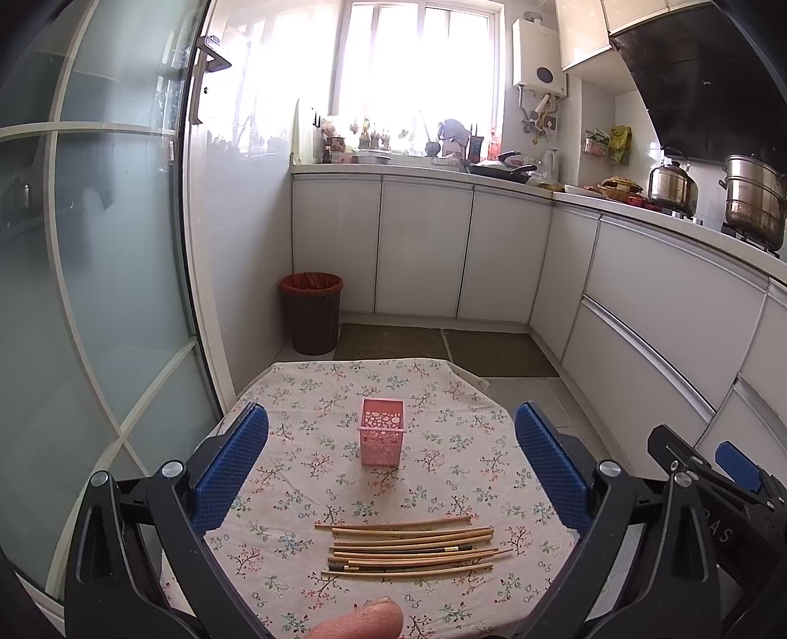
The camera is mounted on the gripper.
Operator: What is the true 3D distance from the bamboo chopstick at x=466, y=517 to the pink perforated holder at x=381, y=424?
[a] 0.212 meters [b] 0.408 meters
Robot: a
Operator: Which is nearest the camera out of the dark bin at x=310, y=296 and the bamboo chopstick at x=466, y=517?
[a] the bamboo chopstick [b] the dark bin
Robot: a
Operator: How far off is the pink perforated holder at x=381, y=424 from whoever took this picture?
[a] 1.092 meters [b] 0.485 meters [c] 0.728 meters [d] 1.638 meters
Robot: b
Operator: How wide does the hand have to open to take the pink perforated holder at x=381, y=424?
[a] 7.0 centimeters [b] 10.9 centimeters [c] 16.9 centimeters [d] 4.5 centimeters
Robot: a
